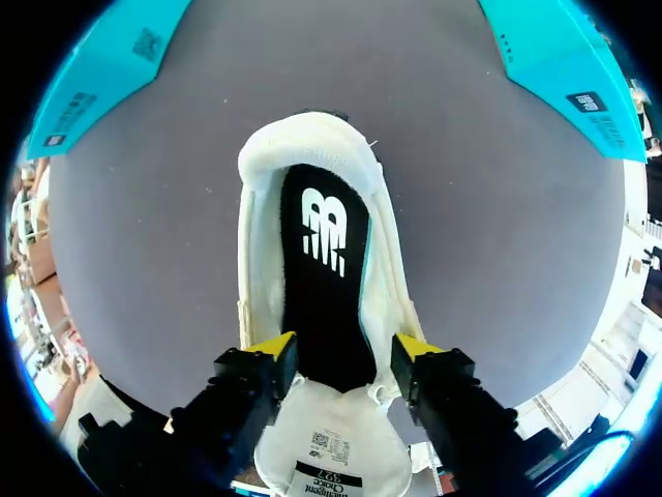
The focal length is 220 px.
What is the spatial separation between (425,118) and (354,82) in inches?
2.72

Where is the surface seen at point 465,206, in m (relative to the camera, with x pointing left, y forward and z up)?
(-0.113, 0.179, 0.045)

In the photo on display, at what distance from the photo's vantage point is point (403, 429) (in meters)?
0.288

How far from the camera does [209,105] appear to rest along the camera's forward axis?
137 millimetres

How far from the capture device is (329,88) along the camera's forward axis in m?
0.143

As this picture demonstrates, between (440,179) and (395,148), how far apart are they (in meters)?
0.048

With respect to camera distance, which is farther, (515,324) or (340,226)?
(515,324)

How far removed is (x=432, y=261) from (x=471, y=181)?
0.281 feet

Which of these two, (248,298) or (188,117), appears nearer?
(248,298)

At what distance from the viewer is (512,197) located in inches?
6.99

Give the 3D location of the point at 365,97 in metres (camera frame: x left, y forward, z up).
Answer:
(-0.017, 0.147, 0.131)

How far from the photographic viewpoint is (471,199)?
17.7 cm

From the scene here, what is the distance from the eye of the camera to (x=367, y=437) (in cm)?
8.6

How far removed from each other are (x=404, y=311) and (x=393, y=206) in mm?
101

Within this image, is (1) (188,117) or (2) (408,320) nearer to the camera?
(2) (408,320)

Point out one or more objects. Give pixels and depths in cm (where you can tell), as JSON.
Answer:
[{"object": "shoe", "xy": [310, 155]}, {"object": "white tongue", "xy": [327, 455]}, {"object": "black insole", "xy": [327, 280], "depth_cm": 14.9}]

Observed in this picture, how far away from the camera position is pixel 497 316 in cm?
22.1

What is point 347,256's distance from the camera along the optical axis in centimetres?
14.3
